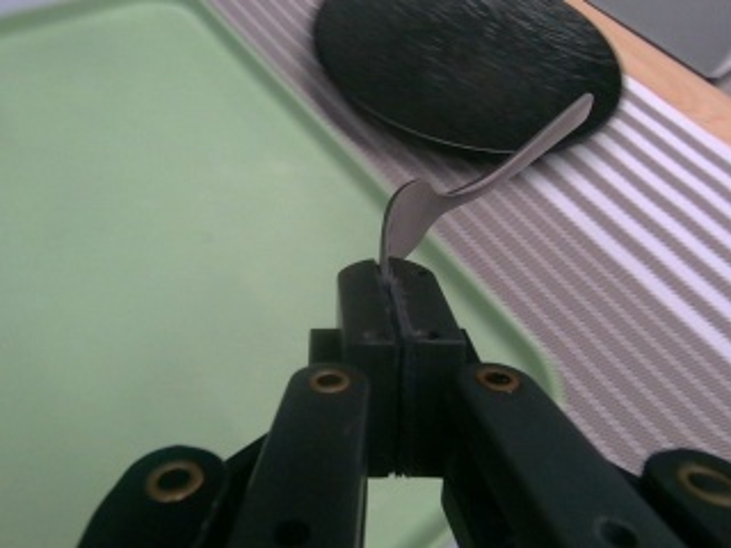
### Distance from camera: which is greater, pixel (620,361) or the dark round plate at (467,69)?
The dark round plate at (467,69)

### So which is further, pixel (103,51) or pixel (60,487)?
Pixel (103,51)

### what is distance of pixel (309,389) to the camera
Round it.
0.07 meters

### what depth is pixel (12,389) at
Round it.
0.19 meters

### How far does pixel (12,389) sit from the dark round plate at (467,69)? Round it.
0.31 meters

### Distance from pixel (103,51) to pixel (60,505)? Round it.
0.27 meters

